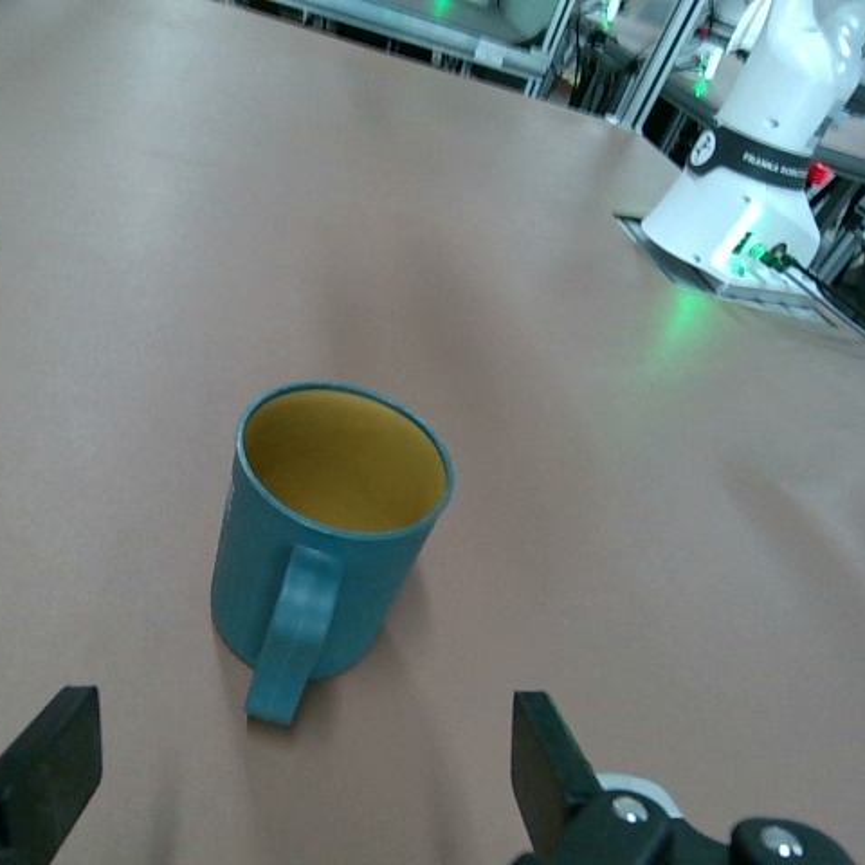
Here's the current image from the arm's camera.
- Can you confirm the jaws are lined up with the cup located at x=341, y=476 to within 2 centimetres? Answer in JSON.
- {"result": false}
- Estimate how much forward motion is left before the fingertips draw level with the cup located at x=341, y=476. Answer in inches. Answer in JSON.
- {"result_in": 5.5}
